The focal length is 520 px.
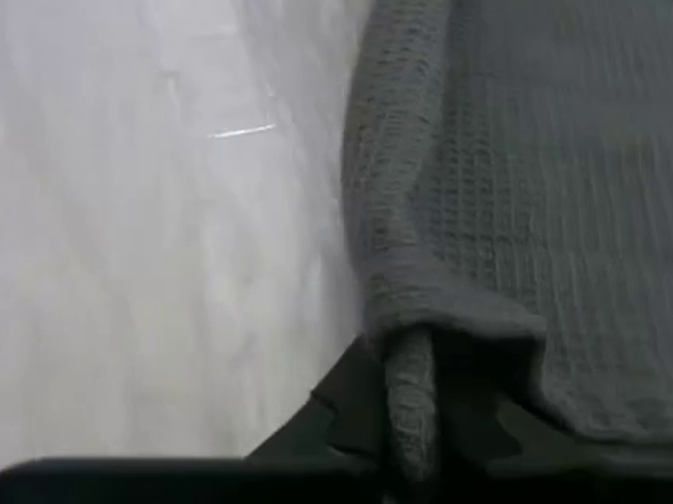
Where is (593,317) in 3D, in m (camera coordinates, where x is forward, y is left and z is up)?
(0.127, -0.063, -0.016)

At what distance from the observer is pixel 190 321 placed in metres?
0.112

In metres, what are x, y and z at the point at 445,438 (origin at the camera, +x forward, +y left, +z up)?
(0.071, -0.015, -0.026)

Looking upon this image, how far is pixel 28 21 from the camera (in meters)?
0.154

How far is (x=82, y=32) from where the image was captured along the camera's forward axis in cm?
15.3

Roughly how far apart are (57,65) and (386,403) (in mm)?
134

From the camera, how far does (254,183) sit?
13.1cm

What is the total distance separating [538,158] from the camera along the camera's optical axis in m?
0.146

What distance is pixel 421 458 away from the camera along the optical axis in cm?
7.4

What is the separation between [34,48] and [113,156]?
0.156 feet

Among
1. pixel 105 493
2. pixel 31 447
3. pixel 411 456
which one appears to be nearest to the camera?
pixel 105 493

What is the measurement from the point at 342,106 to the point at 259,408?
0.086m

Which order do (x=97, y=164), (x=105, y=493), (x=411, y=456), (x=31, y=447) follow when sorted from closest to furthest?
(x=105, y=493), (x=411, y=456), (x=31, y=447), (x=97, y=164)

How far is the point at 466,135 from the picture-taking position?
0.146 meters

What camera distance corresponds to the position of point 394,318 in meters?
0.094

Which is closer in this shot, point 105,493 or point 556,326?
point 105,493

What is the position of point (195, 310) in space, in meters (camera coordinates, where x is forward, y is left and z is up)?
(0.114, 0.031, -0.013)

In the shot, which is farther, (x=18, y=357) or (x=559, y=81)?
(x=559, y=81)

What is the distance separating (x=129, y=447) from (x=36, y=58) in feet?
0.369

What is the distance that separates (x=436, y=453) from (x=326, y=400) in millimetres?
20

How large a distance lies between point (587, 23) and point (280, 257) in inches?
5.25

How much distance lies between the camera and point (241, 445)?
0.332 ft

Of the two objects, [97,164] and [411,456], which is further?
[97,164]
